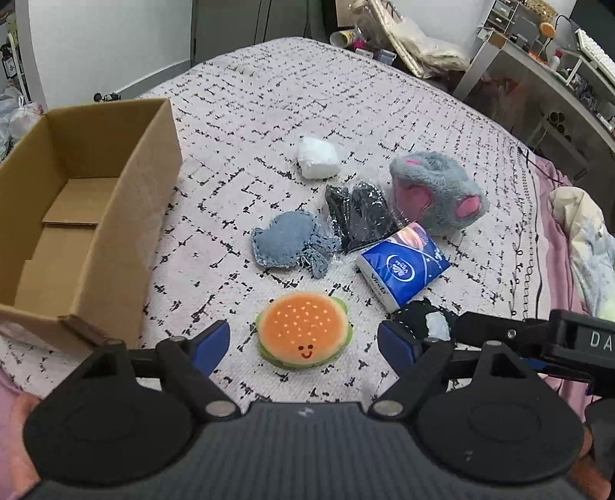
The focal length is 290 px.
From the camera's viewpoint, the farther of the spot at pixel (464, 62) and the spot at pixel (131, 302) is the spot at pixel (464, 62).
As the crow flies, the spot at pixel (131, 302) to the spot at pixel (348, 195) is 191 mm.
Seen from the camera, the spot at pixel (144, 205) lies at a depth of 174 mm.
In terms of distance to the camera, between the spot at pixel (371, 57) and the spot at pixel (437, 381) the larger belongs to the spot at pixel (371, 57).
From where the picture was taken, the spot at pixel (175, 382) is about 69 mm away.
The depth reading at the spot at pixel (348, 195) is 245 mm.
